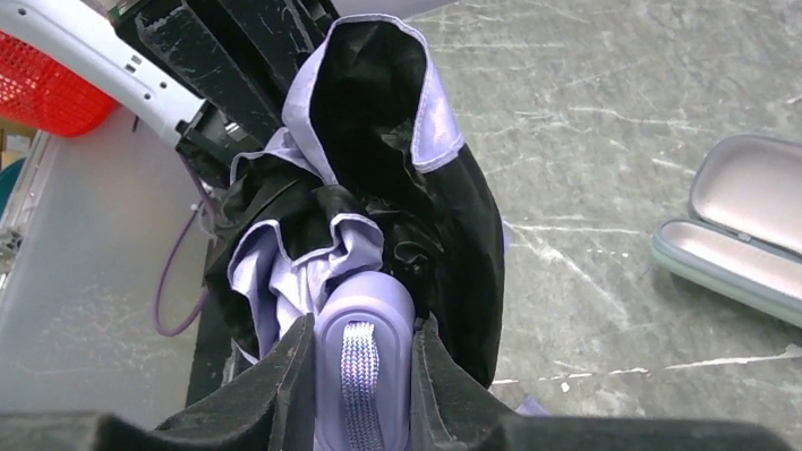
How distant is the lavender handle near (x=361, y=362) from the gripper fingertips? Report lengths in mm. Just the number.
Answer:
27
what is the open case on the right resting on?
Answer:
the open case is resting on a grey, marble-looking surface.
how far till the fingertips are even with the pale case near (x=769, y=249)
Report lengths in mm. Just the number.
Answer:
178
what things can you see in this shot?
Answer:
i can see a black and lavender fabric item, an open pale case, a red basket-like thing with holes, a purple cord and a grey marbled surface.
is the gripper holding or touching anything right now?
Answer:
yes, its dark fingers are on either side of a lavender piece with a woven strip, attached to the black and lavender fabric item.
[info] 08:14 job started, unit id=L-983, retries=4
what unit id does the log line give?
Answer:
the log line gives the unit id as L-983.
